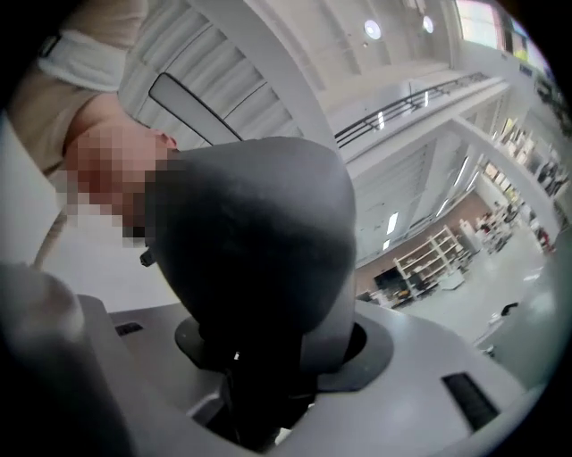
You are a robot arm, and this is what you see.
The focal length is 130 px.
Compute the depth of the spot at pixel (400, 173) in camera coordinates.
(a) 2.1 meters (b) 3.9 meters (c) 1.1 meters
a

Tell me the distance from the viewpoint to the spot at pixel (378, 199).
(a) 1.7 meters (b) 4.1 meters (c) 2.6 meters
c

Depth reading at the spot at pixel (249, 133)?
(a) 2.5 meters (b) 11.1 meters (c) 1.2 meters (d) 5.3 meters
c

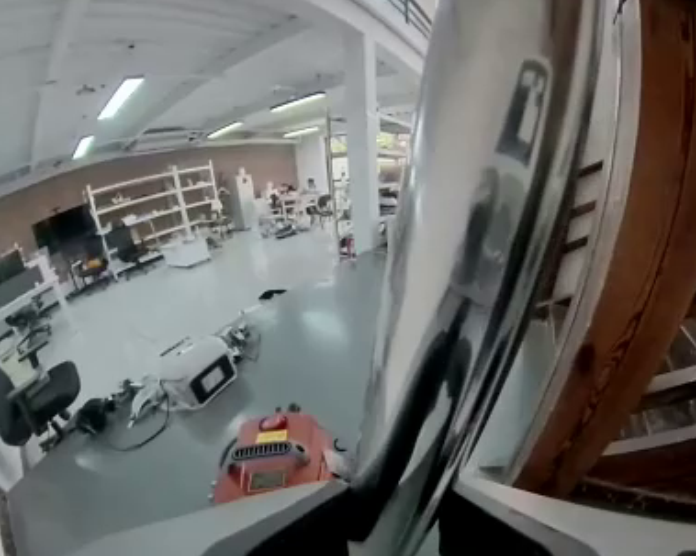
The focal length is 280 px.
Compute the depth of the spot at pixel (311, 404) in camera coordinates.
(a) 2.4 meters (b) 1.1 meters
b

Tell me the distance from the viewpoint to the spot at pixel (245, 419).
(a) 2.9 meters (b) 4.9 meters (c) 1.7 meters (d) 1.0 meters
d

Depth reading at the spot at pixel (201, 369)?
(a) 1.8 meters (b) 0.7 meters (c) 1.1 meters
c

